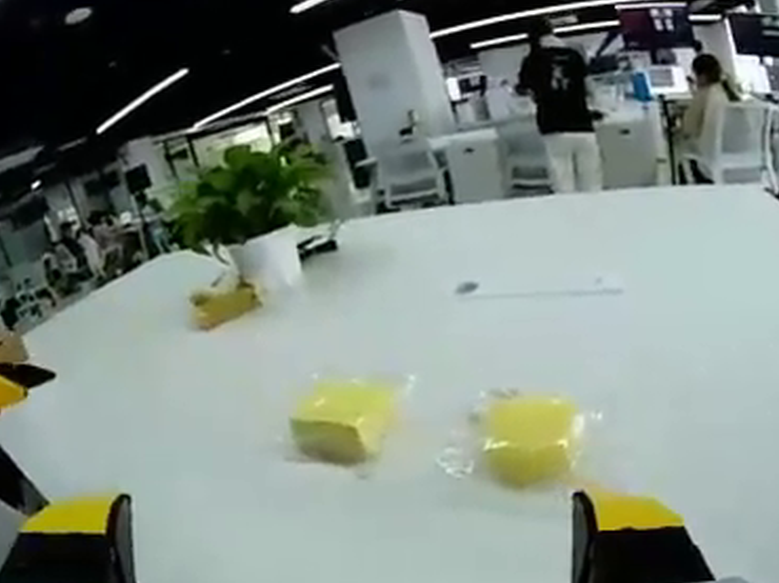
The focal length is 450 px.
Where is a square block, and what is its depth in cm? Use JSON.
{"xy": [346, 417], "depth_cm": 40.9}
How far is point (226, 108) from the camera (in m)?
5.543
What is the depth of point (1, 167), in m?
4.441
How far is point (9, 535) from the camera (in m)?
0.255
